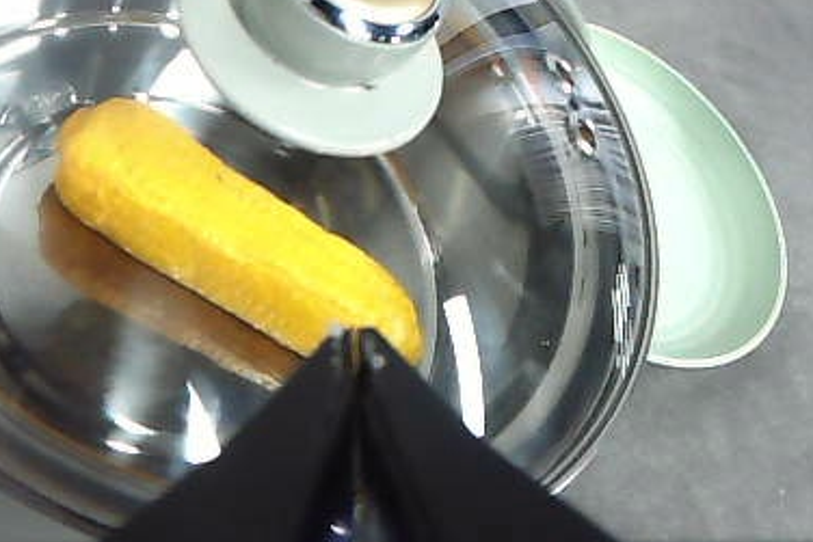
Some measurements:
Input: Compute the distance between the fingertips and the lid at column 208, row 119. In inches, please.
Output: 8.4 inches
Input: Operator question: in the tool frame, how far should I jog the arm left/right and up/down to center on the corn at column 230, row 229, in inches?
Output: Left: 1.5 inches, down: 2.1 inches
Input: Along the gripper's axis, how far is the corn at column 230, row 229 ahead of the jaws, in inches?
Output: 6.4 inches
